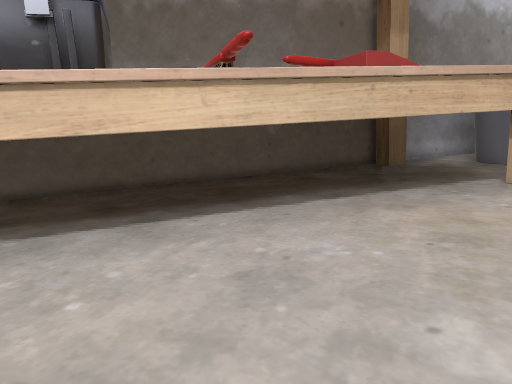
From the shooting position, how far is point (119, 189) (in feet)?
3.374

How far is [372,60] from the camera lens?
71.6cm

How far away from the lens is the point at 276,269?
40.0 centimetres

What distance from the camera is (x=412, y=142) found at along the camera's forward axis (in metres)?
1.316

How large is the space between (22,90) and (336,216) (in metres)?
0.492

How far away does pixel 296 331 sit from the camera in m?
0.279

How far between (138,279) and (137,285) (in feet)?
0.052

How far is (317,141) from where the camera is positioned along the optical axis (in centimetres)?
119.9

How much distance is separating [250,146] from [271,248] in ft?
2.294

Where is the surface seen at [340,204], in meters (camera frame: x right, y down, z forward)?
(0.164, 0.024, 0.690)

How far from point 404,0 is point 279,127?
542mm

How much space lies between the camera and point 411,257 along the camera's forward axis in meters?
0.412

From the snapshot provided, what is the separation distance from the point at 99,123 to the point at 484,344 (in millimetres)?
488

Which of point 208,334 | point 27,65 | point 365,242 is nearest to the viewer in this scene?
point 208,334

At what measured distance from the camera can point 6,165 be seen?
93.8 centimetres

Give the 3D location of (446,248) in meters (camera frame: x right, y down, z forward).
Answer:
(0.232, 0.069, 0.433)

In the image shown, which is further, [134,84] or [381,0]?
[381,0]

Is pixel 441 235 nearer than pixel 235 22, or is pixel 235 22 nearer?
pixel 441 235

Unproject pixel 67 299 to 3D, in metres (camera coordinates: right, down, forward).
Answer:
(-0.189, 0.108, 0.357)

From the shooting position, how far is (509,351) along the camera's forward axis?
0.242 m

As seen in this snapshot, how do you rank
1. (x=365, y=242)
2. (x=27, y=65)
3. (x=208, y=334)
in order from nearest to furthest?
1. (x=208, y=334)
2. (x=365, y=242)
3. (x=27, y=65)

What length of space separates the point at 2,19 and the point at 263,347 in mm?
602

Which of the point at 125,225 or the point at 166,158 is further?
the point at 166,158
